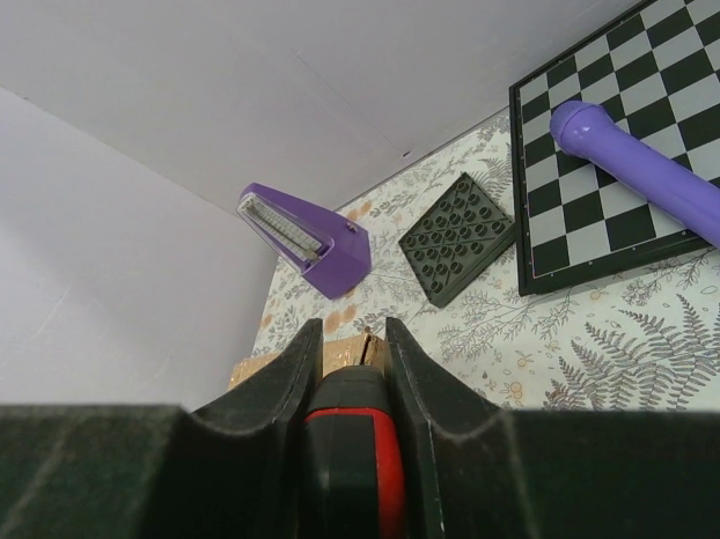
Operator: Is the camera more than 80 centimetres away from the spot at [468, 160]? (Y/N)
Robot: N
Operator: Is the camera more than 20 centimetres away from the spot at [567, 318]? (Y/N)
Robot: Y
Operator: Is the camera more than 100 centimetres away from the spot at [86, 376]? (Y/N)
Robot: N
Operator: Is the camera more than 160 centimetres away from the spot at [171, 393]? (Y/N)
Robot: N
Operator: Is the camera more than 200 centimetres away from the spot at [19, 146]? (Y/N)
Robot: N
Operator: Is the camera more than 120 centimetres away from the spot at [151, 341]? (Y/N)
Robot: N
